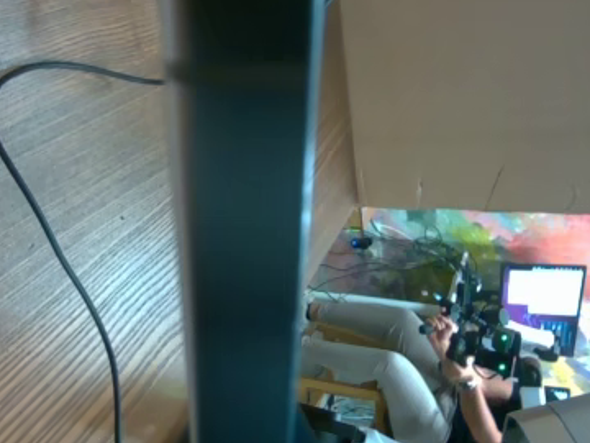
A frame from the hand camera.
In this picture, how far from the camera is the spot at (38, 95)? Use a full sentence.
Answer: Relative to the camera, the spot at (38, 95) sits at a depth of 34.0 centimeters.
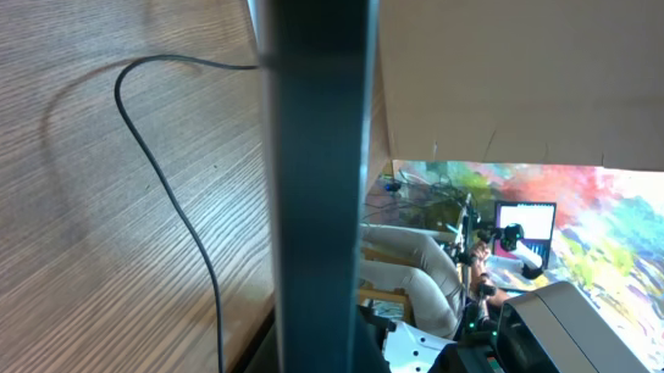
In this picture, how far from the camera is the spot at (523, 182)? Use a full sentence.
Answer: Relative to the camera, the spot at (523, 182) sits at a depth of 233.6 centimeters.
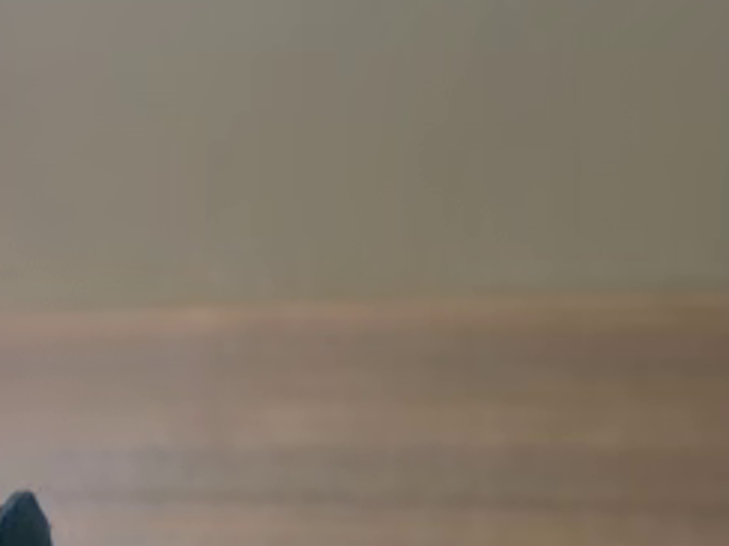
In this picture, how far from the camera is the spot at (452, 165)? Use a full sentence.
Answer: Relative to the camera, the spot at (452, 165) sits at a depth of 63.9 centimeters.
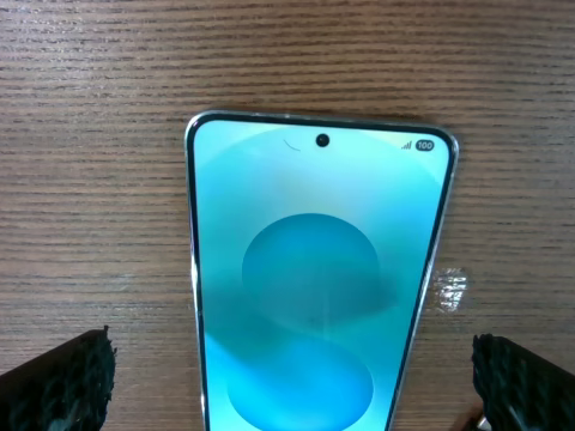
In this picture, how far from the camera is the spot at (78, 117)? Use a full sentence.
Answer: Relative to the camera, the spot at (78, 117) sits at a depth of 10.9 centimeters.
